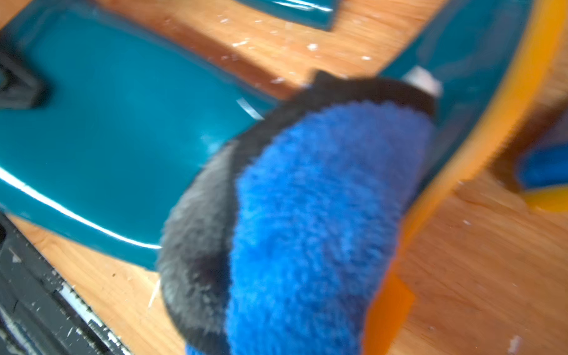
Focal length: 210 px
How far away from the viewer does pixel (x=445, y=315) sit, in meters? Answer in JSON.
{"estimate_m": 0.152}
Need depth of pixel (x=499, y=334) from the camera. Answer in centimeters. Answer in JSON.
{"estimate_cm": 14.6}
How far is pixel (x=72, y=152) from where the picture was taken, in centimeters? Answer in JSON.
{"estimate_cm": 12.4}
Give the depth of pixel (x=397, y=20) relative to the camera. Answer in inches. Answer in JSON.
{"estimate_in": 7.5}
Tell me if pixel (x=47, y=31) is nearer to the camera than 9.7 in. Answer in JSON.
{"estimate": true}
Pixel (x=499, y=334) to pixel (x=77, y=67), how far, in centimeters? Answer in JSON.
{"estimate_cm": 32.1}
